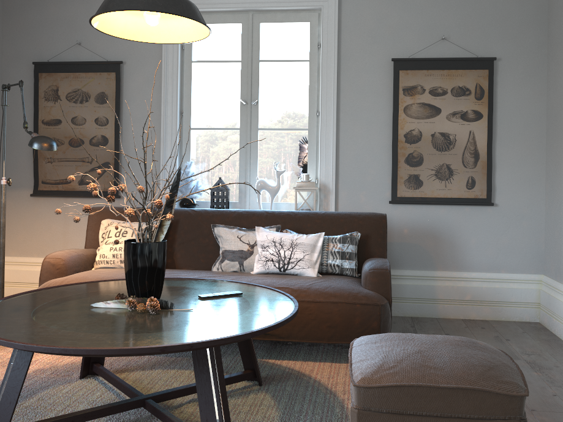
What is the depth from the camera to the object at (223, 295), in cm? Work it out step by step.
Edge pixels: (198, 297), (242, 292)
Actual size parallel to the image plane ≈ 20.6 cm
Size in the image = √((242 − 198)² + (297 − 292)²) = 44 px
Focal length ≈ 540 px
Distance from the camera = focal length × actual size / size in the image = 540 × 20.6 / 44 = 252.8 cm
